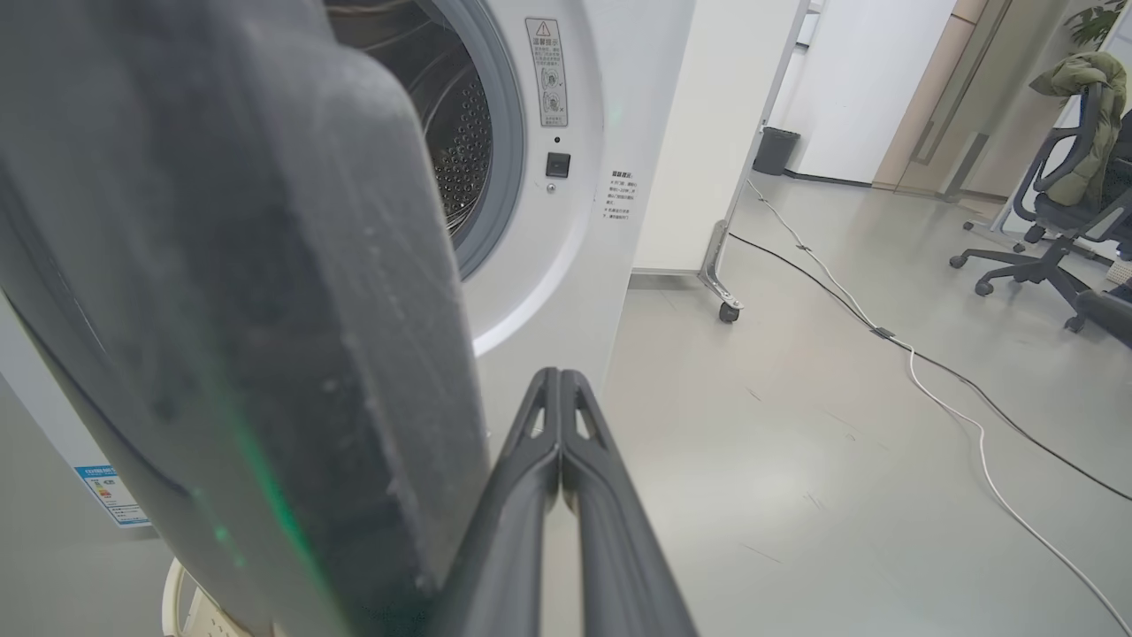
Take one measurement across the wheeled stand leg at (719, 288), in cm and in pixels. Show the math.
True span ≈ 24.8 cm
Opposite edges: (711, 238), (726, 322)
Span in pixels = √((726 − 711)² + (322 − 238)²) = 85 px
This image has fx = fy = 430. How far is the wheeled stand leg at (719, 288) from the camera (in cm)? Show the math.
Distance = focal length × true span / span in pixels = 430 × 24.8 / 85 = 125.5 cm
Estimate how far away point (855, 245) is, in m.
2.052
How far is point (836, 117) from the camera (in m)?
2.872
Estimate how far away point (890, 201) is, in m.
3.190
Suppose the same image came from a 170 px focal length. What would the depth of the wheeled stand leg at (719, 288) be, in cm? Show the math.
Distance = focal length × true span / span in pixels = 170 × 24.8 / 85 = 49.6 cm
